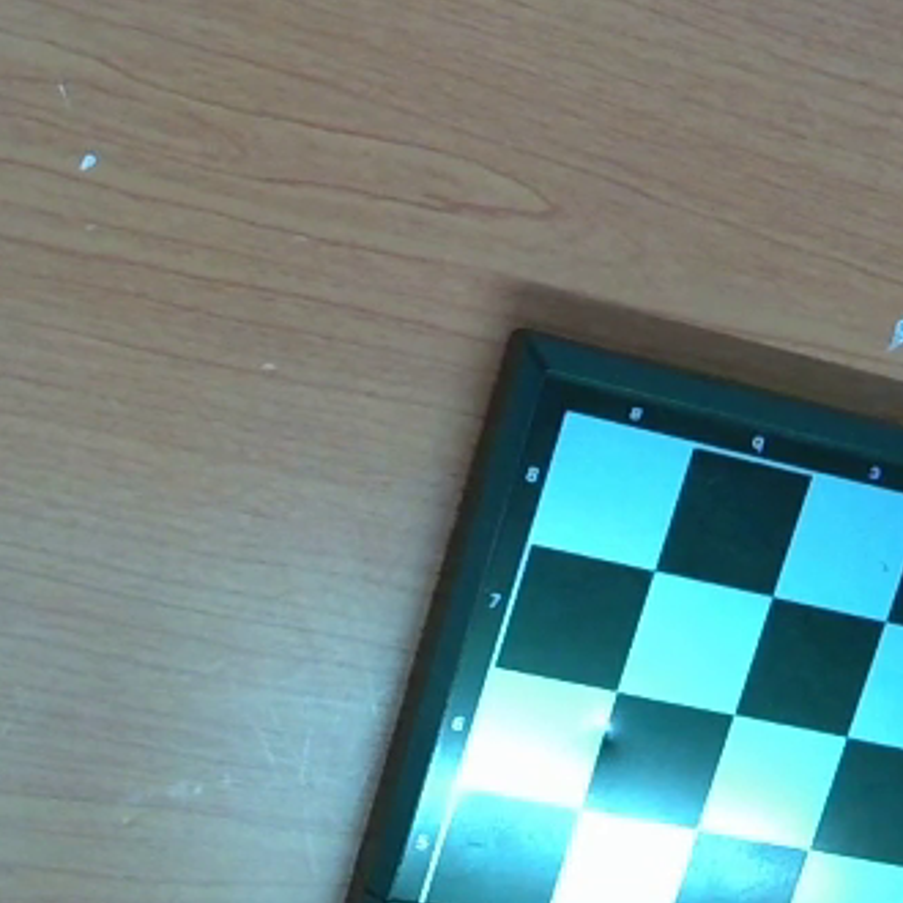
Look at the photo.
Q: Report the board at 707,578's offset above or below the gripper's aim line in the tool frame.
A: down: 97 millimeters
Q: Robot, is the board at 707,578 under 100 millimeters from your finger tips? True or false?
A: false
